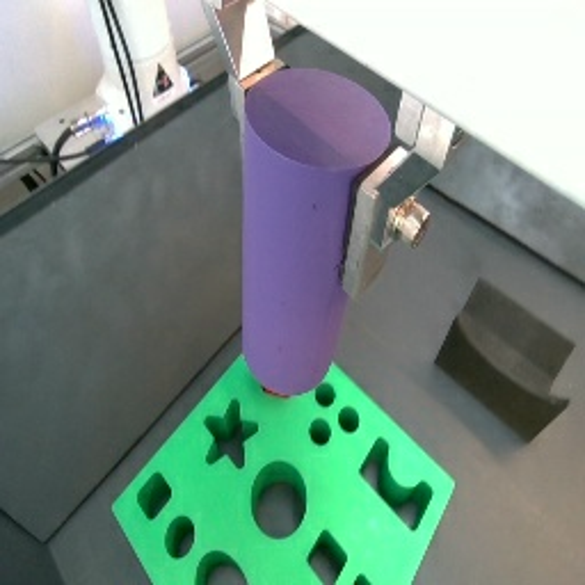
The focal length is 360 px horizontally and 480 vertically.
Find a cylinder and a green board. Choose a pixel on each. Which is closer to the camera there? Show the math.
Cylinder: pixel (309, 135), depth ≈ 12.8 cm
Green board: pixel (254, 485), depth ≈ 34.6 cm
Compare the depths: 12.8 < 34.6
Closer to the camera: cylinder
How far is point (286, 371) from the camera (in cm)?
18.7
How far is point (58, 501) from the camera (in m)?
0.360
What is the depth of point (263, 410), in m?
0.373
